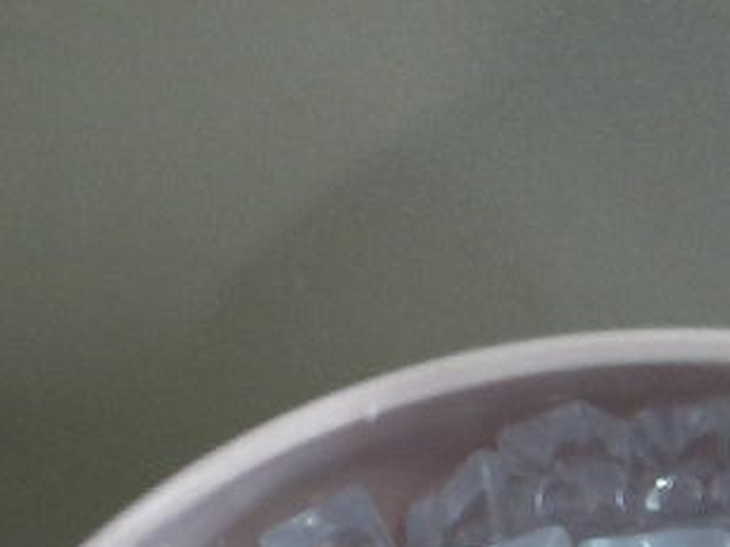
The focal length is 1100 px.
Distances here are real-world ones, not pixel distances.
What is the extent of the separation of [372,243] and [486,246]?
2.2 centimetres

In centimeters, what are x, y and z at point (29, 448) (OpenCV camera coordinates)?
(-6.8, 3.5, 21.9)

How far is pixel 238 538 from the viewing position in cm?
17.6

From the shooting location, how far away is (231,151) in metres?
0.216

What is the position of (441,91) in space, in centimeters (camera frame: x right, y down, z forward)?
(1.5, -3.5, 21.5)

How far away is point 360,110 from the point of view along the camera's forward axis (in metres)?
0.216

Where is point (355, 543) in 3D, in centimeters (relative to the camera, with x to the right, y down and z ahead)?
(-0.2, 4.5, 18.2)

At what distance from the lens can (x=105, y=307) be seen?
218 millimetres

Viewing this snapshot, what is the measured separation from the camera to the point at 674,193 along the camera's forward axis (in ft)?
0.704

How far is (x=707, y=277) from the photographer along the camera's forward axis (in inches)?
8.47

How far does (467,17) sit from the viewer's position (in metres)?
0.215

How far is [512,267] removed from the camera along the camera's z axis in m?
0.216

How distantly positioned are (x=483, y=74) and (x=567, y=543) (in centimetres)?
9.3

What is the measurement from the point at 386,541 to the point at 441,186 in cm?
7.1

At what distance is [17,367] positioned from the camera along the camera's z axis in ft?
0.717

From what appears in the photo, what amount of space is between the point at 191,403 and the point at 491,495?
2.70 inches

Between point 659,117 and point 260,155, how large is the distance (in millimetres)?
77

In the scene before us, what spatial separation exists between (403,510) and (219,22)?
99 millimetres
